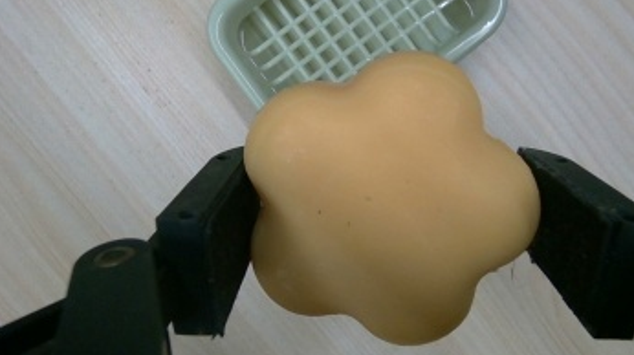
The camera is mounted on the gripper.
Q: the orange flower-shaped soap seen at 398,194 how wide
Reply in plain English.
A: The width across the orange flower-shaped soap seen at 398,194 works out to 5.5 centimetres.
